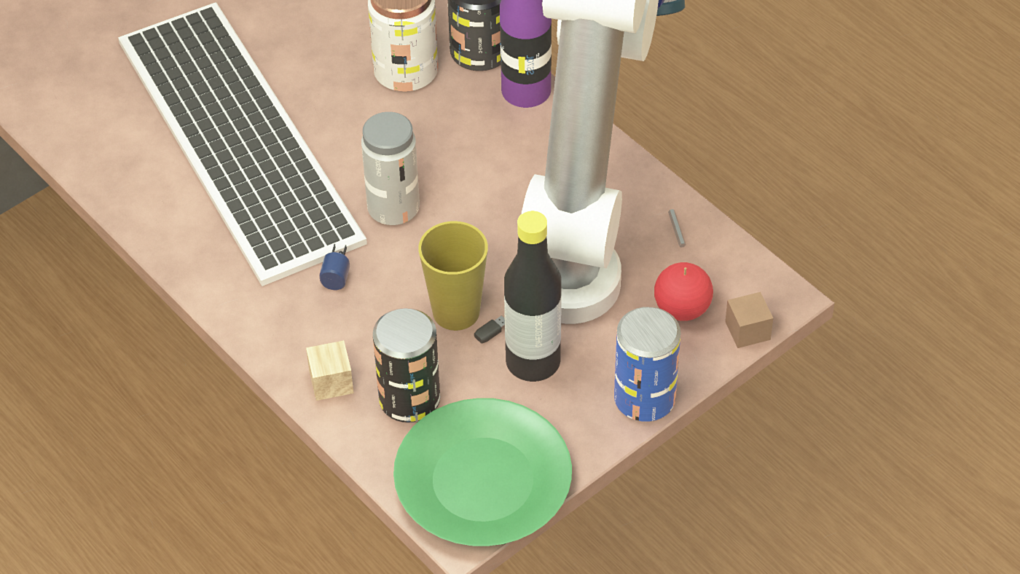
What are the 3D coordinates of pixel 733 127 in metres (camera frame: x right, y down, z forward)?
(0.364, -0.260, 3.675)

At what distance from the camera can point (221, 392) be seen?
3.35m

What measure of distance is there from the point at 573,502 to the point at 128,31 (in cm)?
87.2

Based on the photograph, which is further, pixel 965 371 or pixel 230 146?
pixel 965 371

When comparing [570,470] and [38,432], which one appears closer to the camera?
[570,470]

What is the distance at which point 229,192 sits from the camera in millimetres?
2592

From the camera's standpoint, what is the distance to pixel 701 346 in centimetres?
246.7

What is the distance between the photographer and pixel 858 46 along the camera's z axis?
378.7cm

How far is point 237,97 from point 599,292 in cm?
52.8

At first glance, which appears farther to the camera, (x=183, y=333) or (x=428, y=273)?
(x=183, y=333)

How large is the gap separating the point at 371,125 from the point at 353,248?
0.15 m

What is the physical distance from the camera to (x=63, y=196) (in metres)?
2.64

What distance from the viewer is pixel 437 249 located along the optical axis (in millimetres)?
2454

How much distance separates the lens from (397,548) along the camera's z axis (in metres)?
3.18

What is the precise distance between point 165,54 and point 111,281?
2.709 ft

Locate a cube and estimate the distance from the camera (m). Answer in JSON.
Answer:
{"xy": [749, 320], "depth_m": 2.440}

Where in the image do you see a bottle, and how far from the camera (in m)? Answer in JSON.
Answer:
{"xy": [532, 304], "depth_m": 2.334}

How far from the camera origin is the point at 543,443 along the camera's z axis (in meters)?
2.37

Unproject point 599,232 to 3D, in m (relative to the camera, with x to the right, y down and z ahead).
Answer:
(0.094, -0.058, 2.387)
